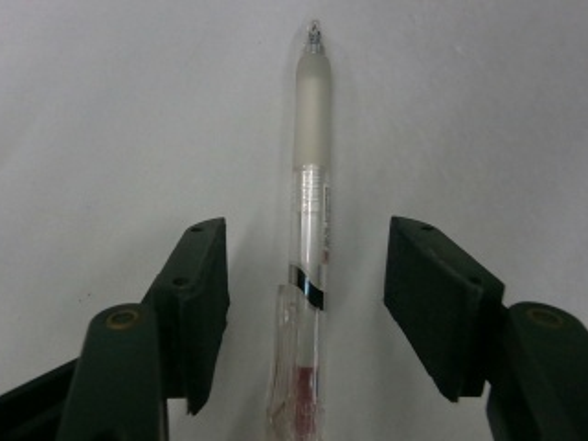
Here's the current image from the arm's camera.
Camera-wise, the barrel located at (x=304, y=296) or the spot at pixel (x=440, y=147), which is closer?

barrel located at (x=304, y=296)

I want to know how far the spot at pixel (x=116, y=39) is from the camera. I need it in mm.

137

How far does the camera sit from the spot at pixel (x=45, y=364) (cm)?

11.2

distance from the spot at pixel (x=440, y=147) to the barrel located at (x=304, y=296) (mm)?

71

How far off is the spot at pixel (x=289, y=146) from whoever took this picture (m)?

0.135

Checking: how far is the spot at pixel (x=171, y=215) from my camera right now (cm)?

12.6

